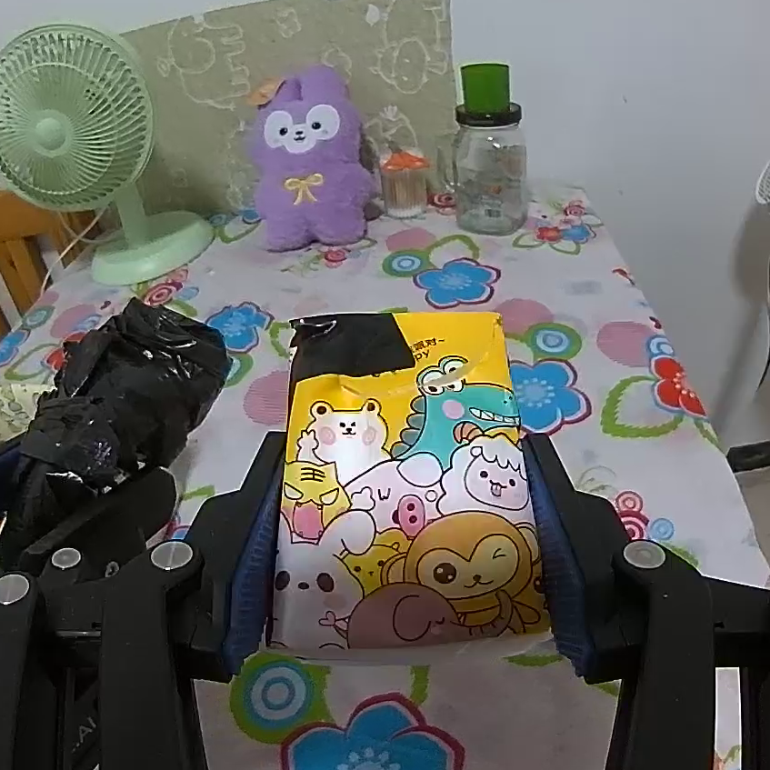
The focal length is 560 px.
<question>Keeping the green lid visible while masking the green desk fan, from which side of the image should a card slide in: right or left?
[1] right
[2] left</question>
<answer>2</answer>
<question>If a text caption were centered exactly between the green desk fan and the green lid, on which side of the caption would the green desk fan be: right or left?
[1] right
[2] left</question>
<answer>2</answer>
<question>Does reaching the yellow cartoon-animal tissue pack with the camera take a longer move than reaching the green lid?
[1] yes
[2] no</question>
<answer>2</answer>
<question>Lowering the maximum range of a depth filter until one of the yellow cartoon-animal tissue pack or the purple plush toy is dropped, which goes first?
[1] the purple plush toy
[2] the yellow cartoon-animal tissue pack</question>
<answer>1</answer>
